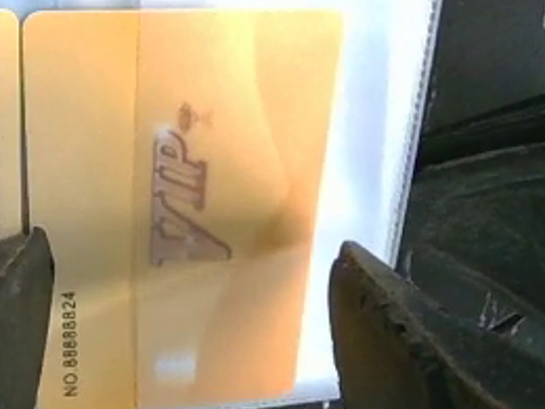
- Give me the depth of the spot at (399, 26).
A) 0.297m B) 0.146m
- B)
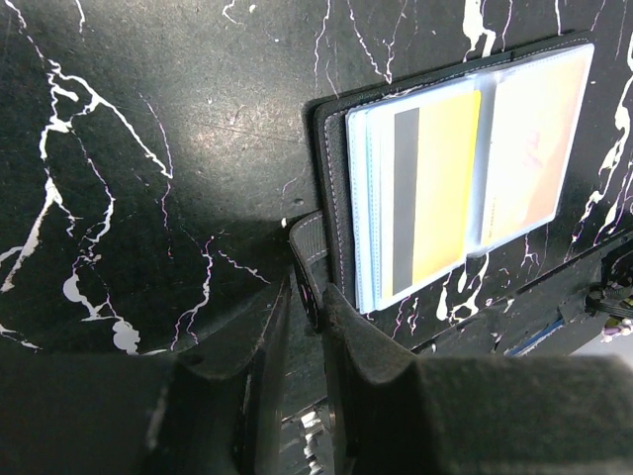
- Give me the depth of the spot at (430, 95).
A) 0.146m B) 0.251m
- A)
